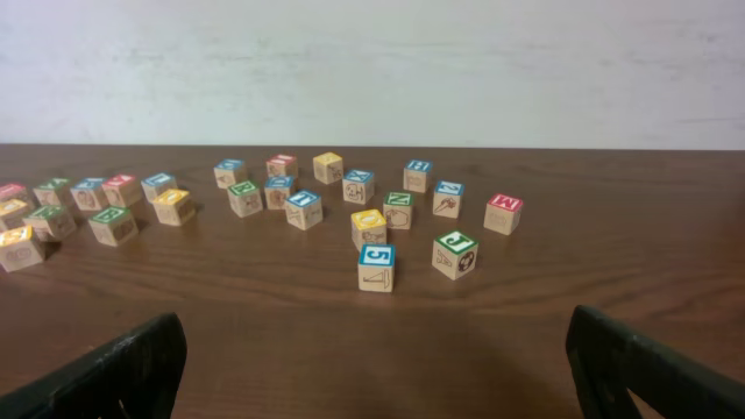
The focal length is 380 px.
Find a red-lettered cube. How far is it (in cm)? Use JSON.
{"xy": [502, 212], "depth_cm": 39.9}
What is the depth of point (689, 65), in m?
0.52
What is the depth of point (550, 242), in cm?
39.5
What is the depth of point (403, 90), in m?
0.57
